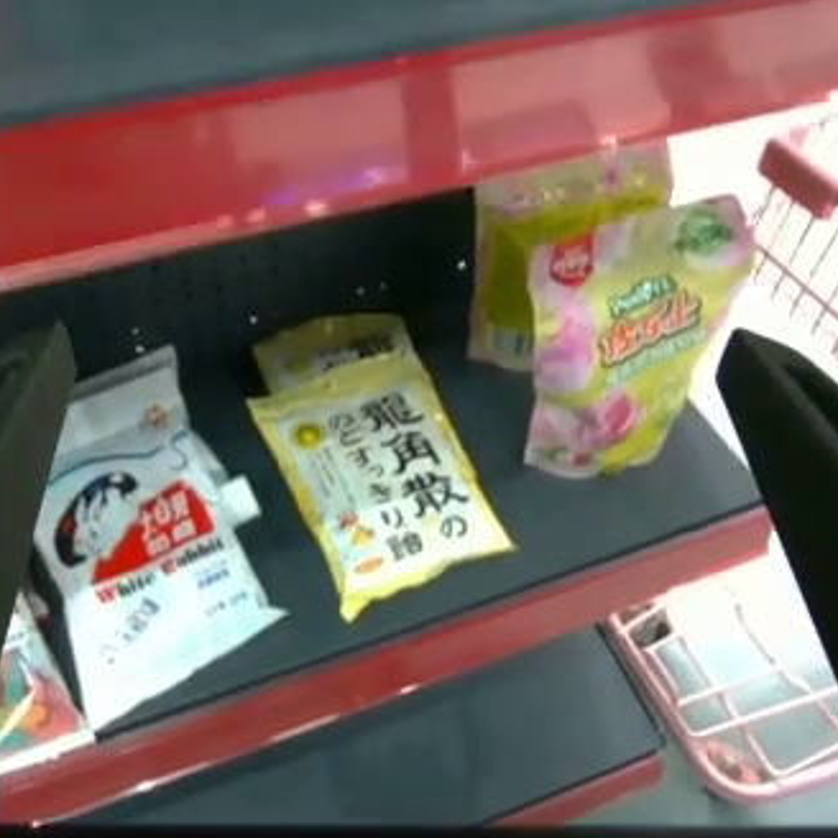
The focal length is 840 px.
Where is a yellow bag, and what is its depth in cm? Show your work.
Pixel: (358, 430)
Edge pixels: (301, 510), (457, 440)
Size in pixels = √((457 - 301)² + (510 - 440)²) = 171 px
Actual size ≈ 13.0 cm
Depth = focal length × actual size / size in pixels = 840 × 13.0 / 171 = 63.9 cm
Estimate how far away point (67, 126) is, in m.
0.222
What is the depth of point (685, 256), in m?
0.559
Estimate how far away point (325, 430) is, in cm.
63.4
